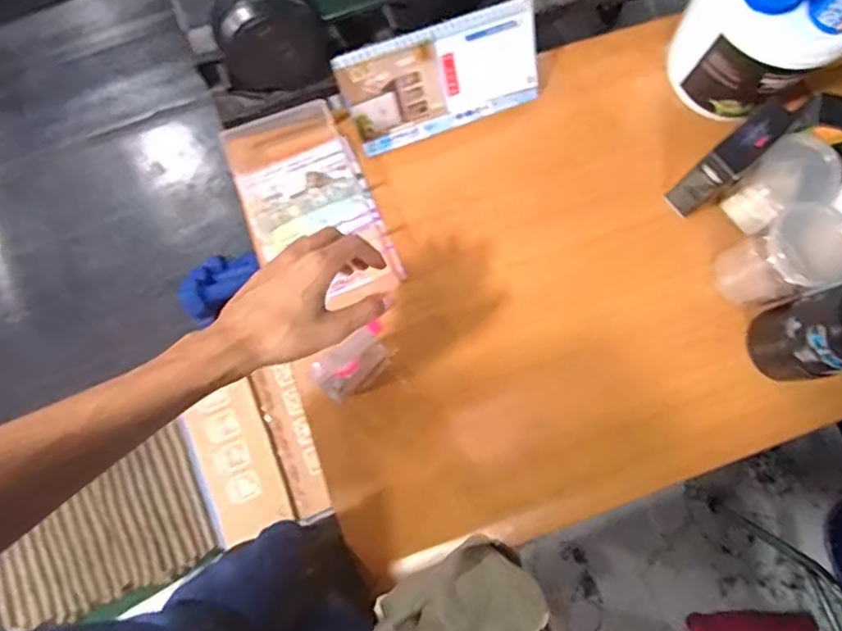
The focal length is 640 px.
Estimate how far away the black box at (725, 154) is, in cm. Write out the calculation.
Edges: (674, 210), (787, 106)
True span ≈ 19.1 cm
Span in pixels = √((787 − 674)² + (210 − 106)²) = 154 px
Depth = focal length × true span / span in pixels = 640 × 19.1 / 154 = 79.4 cm
